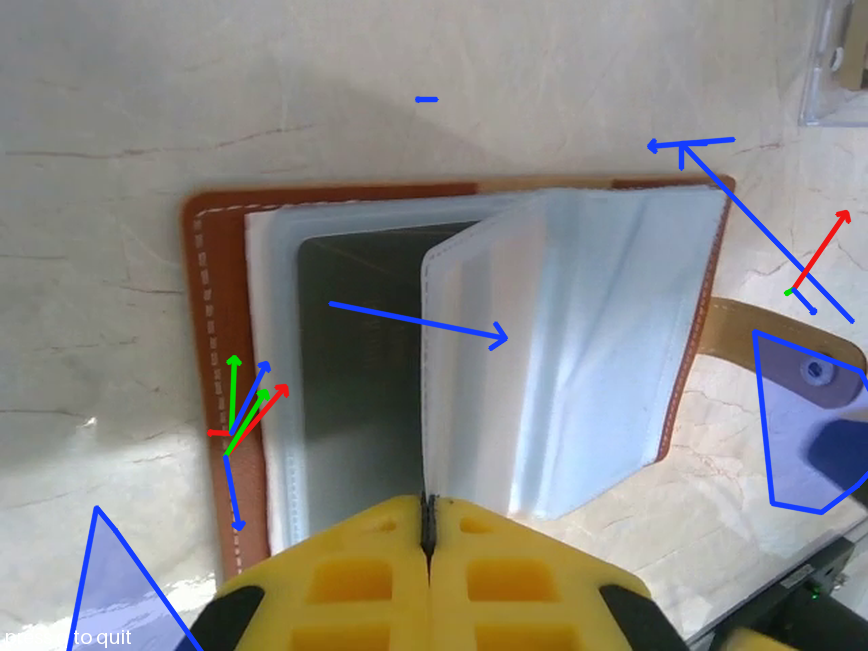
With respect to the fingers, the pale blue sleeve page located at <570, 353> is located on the right.
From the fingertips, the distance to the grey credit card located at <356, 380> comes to 4 cm.
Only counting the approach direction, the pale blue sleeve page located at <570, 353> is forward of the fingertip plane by 6 cm.
